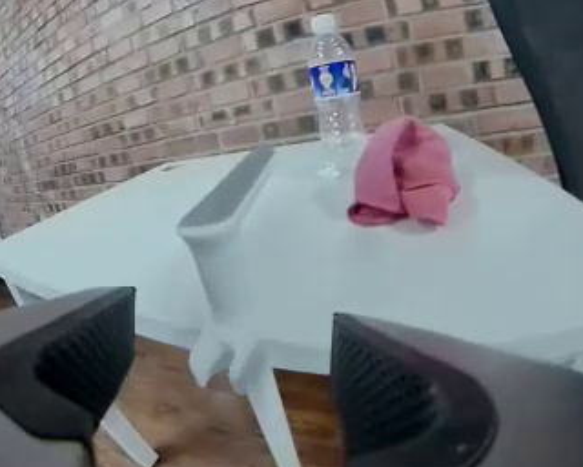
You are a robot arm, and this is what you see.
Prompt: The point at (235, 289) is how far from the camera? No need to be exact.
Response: 5 inches

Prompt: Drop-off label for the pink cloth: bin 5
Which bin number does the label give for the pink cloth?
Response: Bin 5

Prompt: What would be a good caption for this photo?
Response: A gripper's view of a white table holding a clear plastic bottle and a crumpled pink cloth.

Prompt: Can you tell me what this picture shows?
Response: Between two dark gripper fingers is a pale grey object with a flat, elongated top, in front of a white table with a bottle and a pink cloth on it, and a brick wall behind.

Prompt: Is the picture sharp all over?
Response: No, the image is somewhat soft overall, and the dark gripper fingers in the foreground look blurry.

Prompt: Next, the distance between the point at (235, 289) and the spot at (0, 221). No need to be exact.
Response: 93 inches

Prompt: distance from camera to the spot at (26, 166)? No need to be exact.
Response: 38 inches

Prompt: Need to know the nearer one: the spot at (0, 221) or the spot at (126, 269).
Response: the spot at (126, 269)

